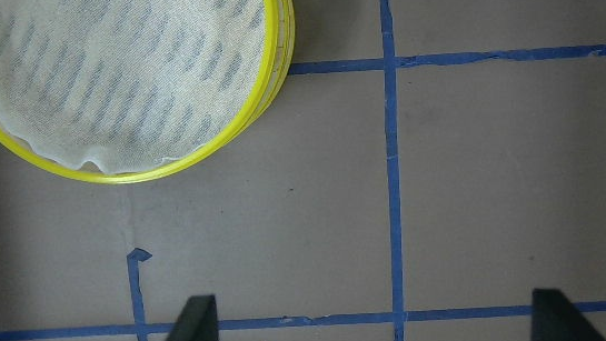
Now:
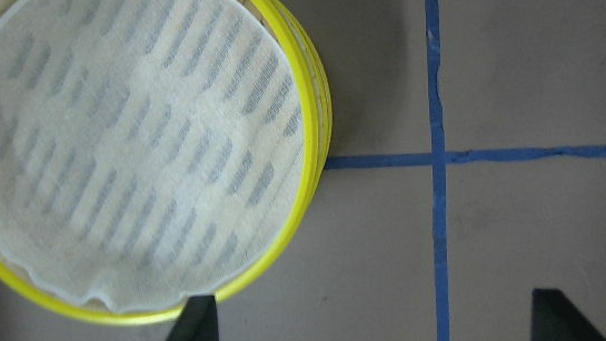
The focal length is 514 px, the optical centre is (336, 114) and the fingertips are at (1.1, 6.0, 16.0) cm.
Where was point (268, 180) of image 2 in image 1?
[237, 66]
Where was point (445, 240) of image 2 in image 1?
[396, 135]
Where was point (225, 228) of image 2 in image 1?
[200, 108]
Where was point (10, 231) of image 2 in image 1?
[11, 113]
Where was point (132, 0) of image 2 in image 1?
out of view
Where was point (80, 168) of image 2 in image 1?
[72, 58]
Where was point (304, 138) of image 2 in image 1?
[266, 29]
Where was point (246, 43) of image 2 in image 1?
out of view
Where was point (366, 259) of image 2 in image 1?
[327, 153]
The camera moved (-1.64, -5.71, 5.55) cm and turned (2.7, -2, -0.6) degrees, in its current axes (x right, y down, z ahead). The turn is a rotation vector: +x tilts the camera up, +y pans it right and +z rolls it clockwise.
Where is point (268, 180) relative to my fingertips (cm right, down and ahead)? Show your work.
In image 1: (237, 66)
Lens distortion: small
With the camera's turn undone = (237, 66) rotated by (-2.7, 2, 0.6) degrees = (256, 90)
Disparity in y = 90 − 180 = -90 px
Pixels from centre = 90 − 114 = -24 px
Depth = (focal length × move down − pixels from centre × move ahead) / disparity = (514 × (-5.71) − (-24) × 5.55) / (-90) = (-2934.94 − (-133.2)) / (-90) = -2801.74 / (-90) = 31.1 cm
Right of the camera = (x − centre x) × depth / focal length = (268 − 336) × 31.1 / 514 = -4.1 cm
Down from the camera = (y − centre y) × depth / focal length = (180 − 114) × 31.1 / 514 = 4.0 cm
From the fingertips = (right, down, depth) − fingertips = (-4.1, 4.0, 31.1) − (1.1, 6.0, 16.0) = (-5.2, -2.0, 15.1) cm
Would closing now pinch that exact spot? no
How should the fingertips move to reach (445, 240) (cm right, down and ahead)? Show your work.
In image 1: (396, 135)
Lens distortion: small
With the camera's turn undone = (396, 135) rotated by (-2.7, 2, 0.6) degrees = (414, 160)
Disparity in y = 160 − 240 = -80 px
Pixels from centre = 160 − 114 = 46 px
Depth = (focal length × move down − pixels from centre × move ahead) / disparity = (514 × (-5.71) − 46 × 5.55) / (-80) = (-2934.94 − 255.3) / (-80) = -3190.24 / (-80) = 39.9 cm
Right of the camera = (x − centre x) × depth / focal length = (445 − 336) × 39.9 / 514 = 8.5 cm
Down from the camera = (y − centre y) × depth / focal length = (240 − 114) × 39.9 / 514 = 9.8 cm
From the fingertips = (right, down, depth) − fingertips = (8.5, 9.8, 39.9) − (1.1, 6.0, 16.0) = (7.4, 3.8, 23.9) cm
Would closing now pinch that exact spot? no
